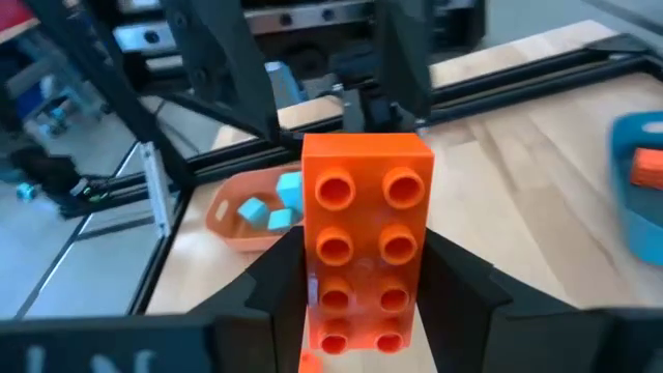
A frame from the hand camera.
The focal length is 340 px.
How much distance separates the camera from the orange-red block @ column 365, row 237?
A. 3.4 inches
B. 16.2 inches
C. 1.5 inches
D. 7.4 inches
A.
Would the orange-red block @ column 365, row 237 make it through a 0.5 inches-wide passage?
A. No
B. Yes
A.
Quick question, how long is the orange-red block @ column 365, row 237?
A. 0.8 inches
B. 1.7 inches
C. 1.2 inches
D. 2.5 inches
D.
